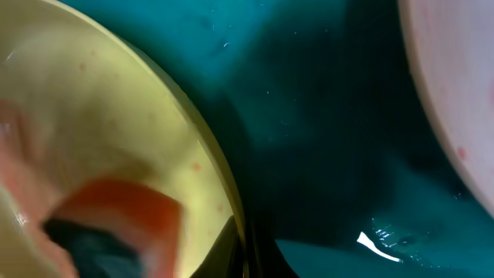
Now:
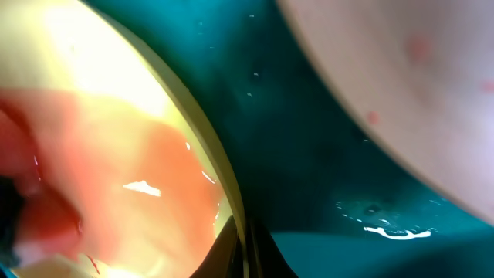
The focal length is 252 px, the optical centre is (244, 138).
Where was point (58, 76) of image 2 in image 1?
[105, 56]
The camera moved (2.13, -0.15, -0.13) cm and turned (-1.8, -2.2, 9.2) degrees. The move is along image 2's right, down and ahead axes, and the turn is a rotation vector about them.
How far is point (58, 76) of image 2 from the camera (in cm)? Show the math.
In image 1: (105, 56)
Lens distortion: small
Without the rotation = (105, 56) rotated by (1.8, 2.2, -9.2) degrees = (104, 71)
Parallax in x = 104 - 58 = 46 px
Pixels from centre = 104 - 244 = -140 px
Depth = (focal length * move right - pixels from centre * move ahead) / parallax = (252 * 2.13 - (-140) * (-0.13)) / 46 = (536.76 - 18.2) / 46 = 518.56 / 46 = 11.3 cm
